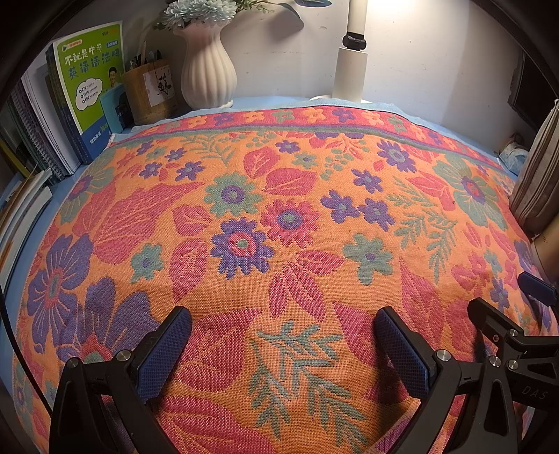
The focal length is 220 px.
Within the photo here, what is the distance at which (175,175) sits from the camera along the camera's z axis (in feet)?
0.579

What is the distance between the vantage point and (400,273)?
124 millimetres

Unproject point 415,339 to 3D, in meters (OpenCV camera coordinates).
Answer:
(0.058, 0.040, 0.072)

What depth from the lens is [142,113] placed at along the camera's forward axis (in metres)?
0.271

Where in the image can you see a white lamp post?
(351, 59)

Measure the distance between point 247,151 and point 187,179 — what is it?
6.5 centimetres

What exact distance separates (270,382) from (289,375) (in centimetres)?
1.0

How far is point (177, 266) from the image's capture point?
0.126 metres

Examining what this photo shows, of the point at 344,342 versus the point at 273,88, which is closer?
the point at 344,342

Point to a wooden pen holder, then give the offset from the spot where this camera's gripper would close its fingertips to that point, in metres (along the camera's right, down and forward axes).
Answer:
(150,91), offset (-0.220, -0.295, 0.114)

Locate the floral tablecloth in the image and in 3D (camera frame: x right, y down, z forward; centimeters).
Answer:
(279, 217), at (-0.1, -1.9, 15.0)

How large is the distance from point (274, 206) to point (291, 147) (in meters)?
0.084

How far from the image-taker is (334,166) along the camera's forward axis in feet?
0.601

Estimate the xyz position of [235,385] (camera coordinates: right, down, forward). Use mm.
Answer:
(-22, 70, 89)

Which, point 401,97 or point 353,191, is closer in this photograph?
point 353,191

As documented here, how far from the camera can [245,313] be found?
111 mm

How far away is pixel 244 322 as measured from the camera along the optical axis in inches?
4.27

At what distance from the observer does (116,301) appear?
108 millimetres

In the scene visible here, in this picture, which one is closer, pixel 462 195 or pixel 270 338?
pixel 270 338

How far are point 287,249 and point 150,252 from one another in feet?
0.311
